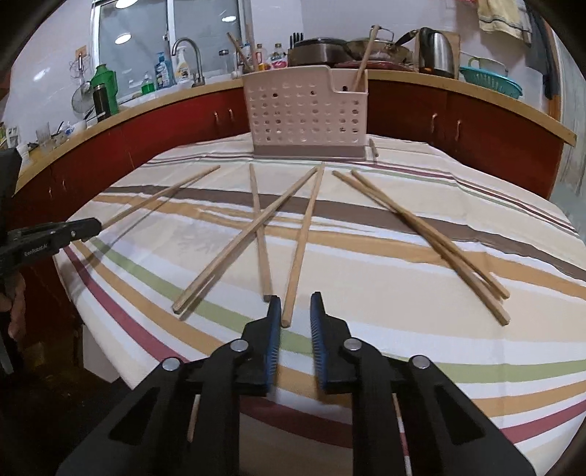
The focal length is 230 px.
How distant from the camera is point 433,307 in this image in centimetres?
11.8

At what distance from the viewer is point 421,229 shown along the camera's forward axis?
17.0cm

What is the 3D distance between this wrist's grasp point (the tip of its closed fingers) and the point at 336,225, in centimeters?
8.9

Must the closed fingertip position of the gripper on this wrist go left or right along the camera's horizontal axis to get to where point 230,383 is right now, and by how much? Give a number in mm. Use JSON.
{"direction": "left", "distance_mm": 21}

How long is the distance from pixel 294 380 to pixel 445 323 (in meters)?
0.094

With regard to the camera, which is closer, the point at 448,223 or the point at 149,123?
the point at 448,223

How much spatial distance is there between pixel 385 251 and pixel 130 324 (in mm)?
196

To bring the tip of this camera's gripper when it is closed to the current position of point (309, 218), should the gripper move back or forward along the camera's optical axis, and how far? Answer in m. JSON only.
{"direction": "forward", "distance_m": 0.070}

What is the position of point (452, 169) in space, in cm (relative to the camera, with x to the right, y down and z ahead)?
(25.5, -12.5, 27.9)

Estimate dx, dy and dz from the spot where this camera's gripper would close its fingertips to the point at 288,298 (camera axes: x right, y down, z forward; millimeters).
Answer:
(-5, -5, 6)

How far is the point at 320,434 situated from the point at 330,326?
53 mm

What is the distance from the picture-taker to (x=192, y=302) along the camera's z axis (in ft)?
0.451

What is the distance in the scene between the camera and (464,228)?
169mm

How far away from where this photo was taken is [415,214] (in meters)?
0.193

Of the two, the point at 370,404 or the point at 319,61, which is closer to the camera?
the point at 370,404

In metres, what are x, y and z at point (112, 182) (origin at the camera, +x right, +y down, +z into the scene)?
(-0.677, -0.244, 0.609)

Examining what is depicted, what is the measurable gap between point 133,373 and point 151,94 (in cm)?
144.4

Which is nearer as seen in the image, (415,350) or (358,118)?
(415,350)

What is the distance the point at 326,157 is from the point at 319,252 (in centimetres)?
20.4

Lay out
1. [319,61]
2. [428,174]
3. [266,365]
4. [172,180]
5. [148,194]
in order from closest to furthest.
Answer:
1. [266,365]
2. [428,174]
3. [148,194]
4. [172,180]
5. [319,61]

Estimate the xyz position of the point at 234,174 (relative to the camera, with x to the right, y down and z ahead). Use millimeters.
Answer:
(-84, -103, 299)

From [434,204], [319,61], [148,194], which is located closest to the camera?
[434,204]

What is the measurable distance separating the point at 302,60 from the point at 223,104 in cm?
52.4

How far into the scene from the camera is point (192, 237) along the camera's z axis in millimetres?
194

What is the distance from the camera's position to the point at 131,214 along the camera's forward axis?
0.831 feet

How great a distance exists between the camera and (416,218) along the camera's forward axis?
0.176m

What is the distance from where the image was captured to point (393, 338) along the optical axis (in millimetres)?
108
